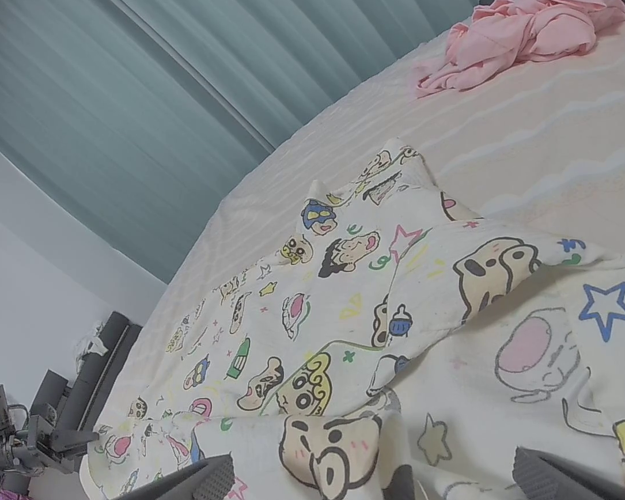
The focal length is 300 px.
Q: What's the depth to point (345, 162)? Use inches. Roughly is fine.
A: around 19 inches
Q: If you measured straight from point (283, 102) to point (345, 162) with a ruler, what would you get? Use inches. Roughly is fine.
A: around 47 inches
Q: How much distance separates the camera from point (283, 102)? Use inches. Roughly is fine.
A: around 58 inches
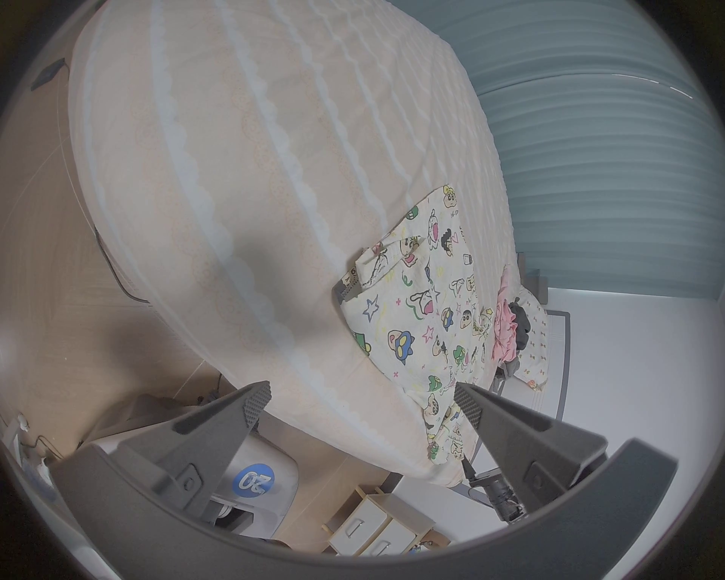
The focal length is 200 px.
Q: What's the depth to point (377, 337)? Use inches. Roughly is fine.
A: around 8 inches
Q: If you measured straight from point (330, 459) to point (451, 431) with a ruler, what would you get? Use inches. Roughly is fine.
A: around 27 inches
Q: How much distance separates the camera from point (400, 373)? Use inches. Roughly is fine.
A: around 9 inches
